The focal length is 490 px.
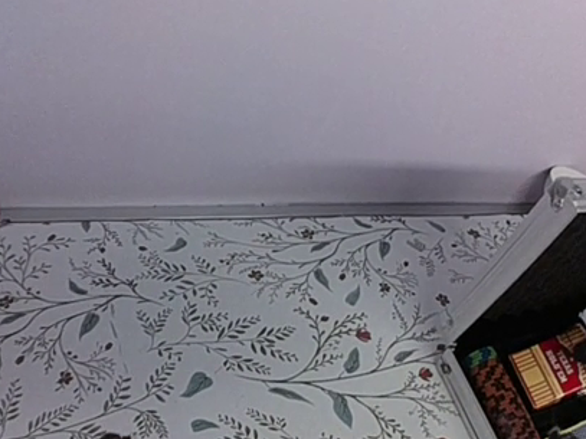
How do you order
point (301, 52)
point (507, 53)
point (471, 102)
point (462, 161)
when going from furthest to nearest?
point (462, 161), point (471, 102), point (507, 53), point (301, 52)

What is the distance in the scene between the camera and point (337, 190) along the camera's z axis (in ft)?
2.074

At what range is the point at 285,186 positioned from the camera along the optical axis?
0.607m

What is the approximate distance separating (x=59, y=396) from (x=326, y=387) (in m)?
0.237

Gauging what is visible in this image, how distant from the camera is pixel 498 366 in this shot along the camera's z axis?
425 mm

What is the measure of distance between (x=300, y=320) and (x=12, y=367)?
0.920 ft

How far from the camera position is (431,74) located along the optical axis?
21.19 inches

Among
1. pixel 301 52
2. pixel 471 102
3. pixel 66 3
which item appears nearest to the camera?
pixel 66 3

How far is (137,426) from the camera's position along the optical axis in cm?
36.7

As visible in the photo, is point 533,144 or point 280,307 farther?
point 533,144

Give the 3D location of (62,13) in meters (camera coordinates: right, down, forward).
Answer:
(-0.217, -0.189, 0.396)

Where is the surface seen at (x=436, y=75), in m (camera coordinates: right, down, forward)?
(0.167, -0.170, 0.542)

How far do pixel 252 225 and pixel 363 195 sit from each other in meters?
0.165

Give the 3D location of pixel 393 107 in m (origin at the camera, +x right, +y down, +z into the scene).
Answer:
(0.118, -0.133, 0.561)

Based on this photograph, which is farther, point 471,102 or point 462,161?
point 462,161

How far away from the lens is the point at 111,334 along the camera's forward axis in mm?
426

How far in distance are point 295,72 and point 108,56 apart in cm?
19.3

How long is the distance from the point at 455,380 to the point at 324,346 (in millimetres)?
132

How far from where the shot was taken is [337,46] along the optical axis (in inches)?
19.33

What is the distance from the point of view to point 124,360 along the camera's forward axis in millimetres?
410

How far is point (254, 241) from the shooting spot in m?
0.551

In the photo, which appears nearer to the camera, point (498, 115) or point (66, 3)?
point (66, 3)

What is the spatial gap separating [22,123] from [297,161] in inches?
12.56
